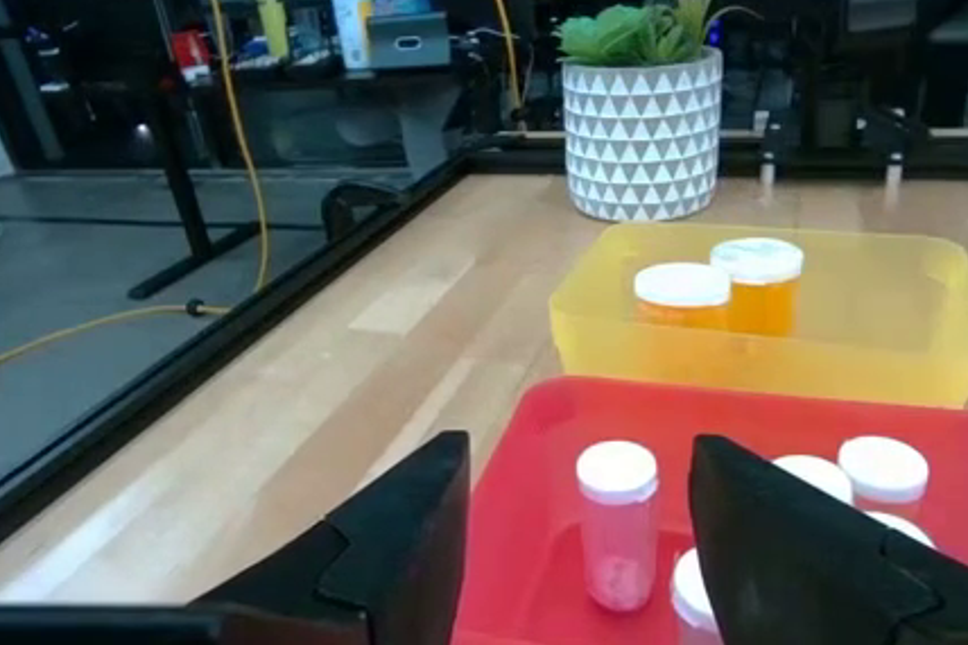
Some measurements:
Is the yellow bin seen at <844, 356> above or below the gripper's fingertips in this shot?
Above.
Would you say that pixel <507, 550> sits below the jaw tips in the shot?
Yes.
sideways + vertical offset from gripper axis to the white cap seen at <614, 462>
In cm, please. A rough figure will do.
2 centimetres to the right and 7 centimetres down.
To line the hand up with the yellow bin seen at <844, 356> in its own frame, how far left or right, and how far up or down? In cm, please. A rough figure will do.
12 centimetres to the right and 5 centimetres down.
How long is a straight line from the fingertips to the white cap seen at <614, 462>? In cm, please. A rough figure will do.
14 centimetres.
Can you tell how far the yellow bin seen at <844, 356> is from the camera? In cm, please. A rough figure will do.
29 centimetres.
